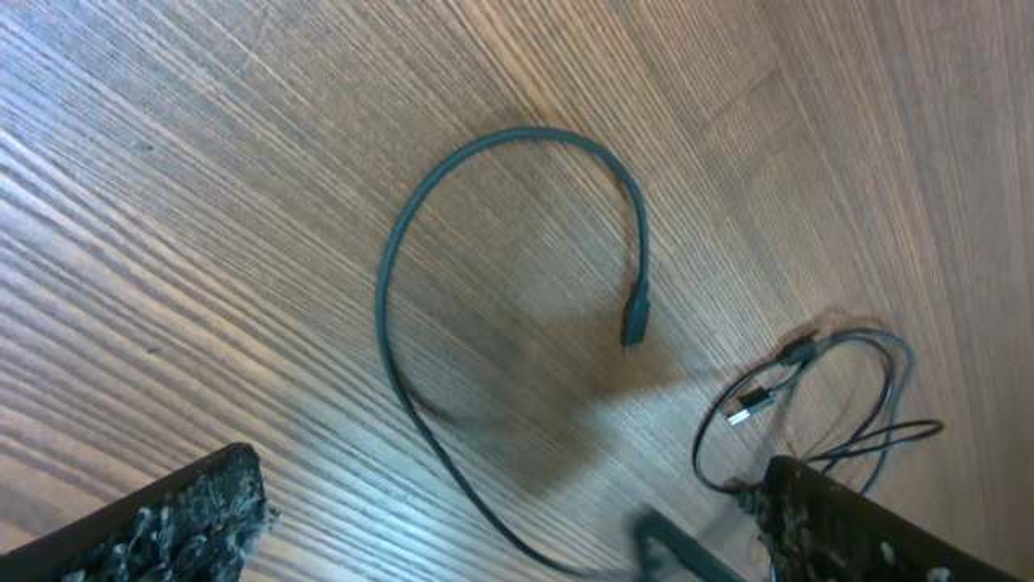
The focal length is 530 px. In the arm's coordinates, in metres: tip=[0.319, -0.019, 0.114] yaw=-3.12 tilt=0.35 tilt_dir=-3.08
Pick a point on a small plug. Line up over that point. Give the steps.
Small plug: at (755, 401)
Spot straight below the gripper: (403, 245)
Gap right in the picture ~ 0.209 m
Gap up in the picture ~ -0.131 m
Picture right, in the arm's axes = (cos(yaw), sin(yaw)) = (cos(-3.12), sin(-3.12)) = (-1.000, -0.022)
Picture up, in the arm's axes = (-sin(yaw), cos(yaw)) = (0.022, -1.000)
Move = gap right * picture right + gap up * picture up = 0.209 * (-1.000, -0.022) + (-0.131) * (0.022, -1.000) = (-0.212, 0.126) m
Goal = tip + move = (0.319, -0.019) + (-0.212, 0.126) = (0.107, 0.107) m
Length of the move = sqrt((-0.212)**2 + 0.126**2) = 0.247 m
Already lined up (within 0.02 m)? 0.247 >= 0.02, so no
